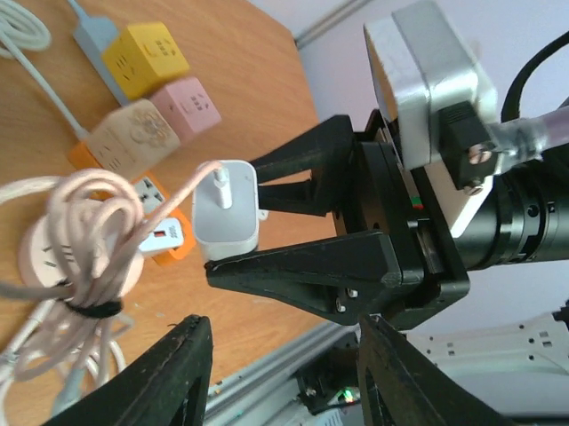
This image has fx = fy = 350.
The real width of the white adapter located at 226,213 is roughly 3 cm.
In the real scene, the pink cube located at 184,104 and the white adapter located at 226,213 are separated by 28 cm, point to point.
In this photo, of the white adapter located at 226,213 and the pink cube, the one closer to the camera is the white adapter.
